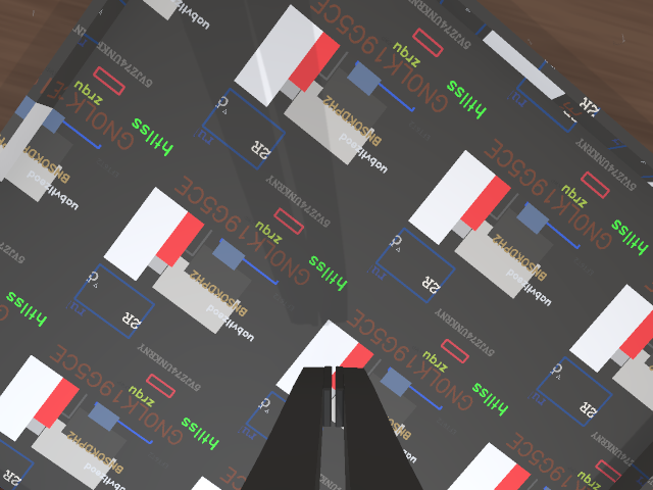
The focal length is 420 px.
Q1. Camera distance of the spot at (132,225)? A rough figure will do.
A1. It's roughly 142 mm from the lens.

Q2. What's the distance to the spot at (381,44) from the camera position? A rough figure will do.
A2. It's 137 mm away.

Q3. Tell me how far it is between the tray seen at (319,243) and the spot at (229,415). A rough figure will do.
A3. It comes to 70 mm.

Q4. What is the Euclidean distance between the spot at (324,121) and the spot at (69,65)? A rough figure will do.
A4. I get 81 mm.

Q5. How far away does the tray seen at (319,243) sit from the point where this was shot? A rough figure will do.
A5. It's roughly 144 mm from the lens.

